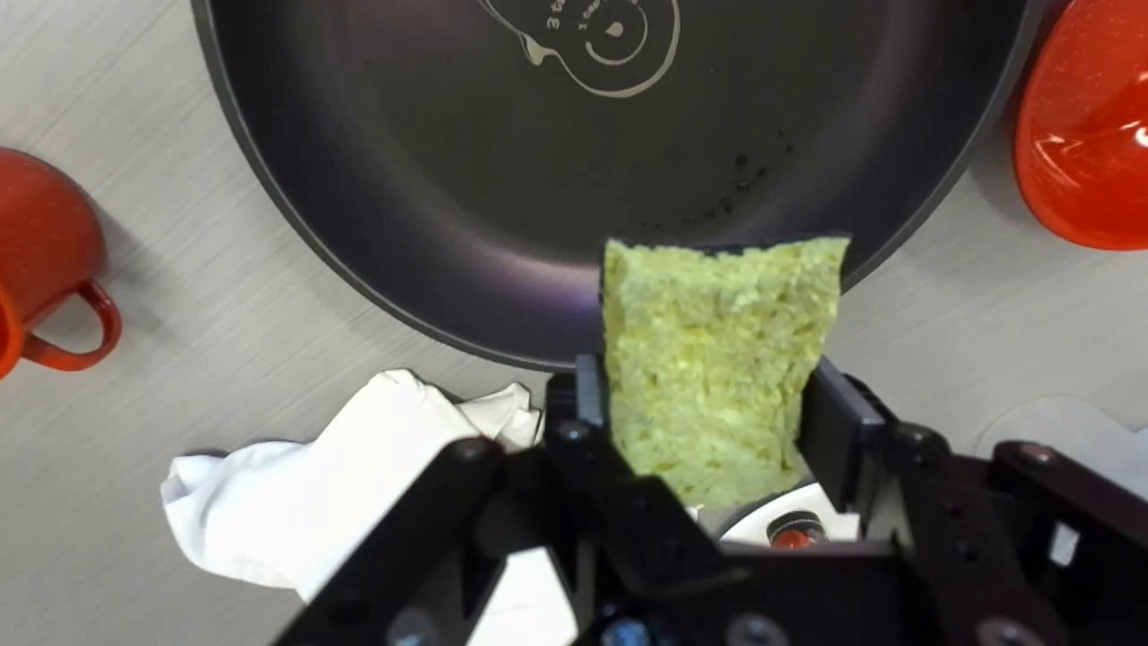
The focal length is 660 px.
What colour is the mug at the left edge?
Red
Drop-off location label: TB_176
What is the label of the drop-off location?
The drop-off location label is TB_176.
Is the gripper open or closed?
Closed on an object
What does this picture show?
A black gripper holds a yellow-green sponge by a dark frying pan, with a red mug, a shiny red rounded object and white cloth on a grey surface.
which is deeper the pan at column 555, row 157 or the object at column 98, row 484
The object at column 98, row 484
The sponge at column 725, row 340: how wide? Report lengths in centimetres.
4.6 centimetres
